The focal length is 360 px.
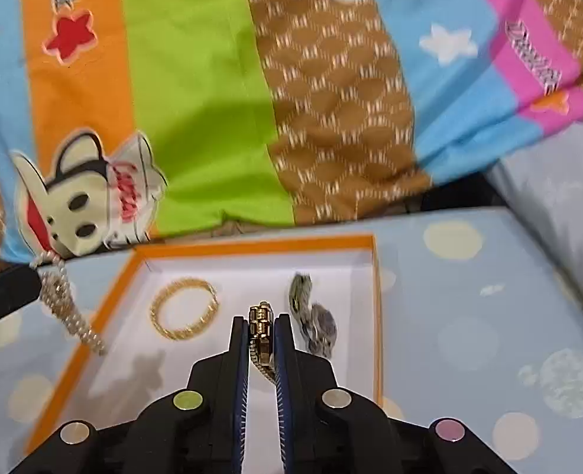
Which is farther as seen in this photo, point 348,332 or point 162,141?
point 162,141

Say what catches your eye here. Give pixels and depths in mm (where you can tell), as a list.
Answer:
- orange tray (369,250): 272 mm
- gold watch band (261,332)

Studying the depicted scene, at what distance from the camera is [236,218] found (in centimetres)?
37.0

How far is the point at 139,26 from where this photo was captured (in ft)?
1.121

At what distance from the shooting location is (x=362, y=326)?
0.239 meters

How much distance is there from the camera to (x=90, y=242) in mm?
381

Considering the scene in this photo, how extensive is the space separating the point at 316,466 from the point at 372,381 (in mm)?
153

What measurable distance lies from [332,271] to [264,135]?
0.166 meters

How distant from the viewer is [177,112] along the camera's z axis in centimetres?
34.9

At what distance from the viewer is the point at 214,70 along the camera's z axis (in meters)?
0.341

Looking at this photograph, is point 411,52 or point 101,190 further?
point 101,190

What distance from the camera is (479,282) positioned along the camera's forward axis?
247 millimetres

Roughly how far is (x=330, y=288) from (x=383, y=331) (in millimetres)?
54

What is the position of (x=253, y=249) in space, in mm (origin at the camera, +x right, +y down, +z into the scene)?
(-30, 10, 292)

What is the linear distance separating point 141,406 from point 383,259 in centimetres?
21.2

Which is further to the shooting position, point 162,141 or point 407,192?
point 162,141

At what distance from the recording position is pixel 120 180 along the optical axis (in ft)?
1.241

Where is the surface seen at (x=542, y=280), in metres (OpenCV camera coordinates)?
(0.194, 0.032, 0.232)
